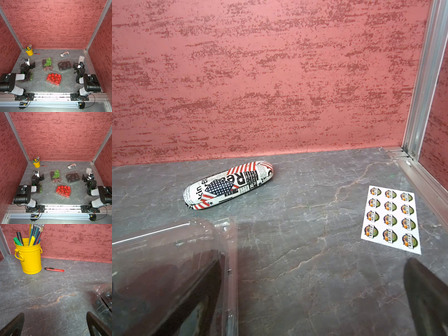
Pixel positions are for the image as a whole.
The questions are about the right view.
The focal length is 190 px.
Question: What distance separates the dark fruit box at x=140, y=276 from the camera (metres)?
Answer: I'd say 0.270 m.

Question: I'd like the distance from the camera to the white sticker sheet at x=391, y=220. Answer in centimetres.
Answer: The camera is 26.6 cm from the white sticker sheet at x=391, y=220.

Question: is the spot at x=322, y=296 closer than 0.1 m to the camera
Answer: no

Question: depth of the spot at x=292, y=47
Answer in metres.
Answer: The camera is 0.395 m from the spot at x=292, y=47.

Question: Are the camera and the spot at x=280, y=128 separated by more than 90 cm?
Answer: no

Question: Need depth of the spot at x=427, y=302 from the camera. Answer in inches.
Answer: It's about 2.7 in away.

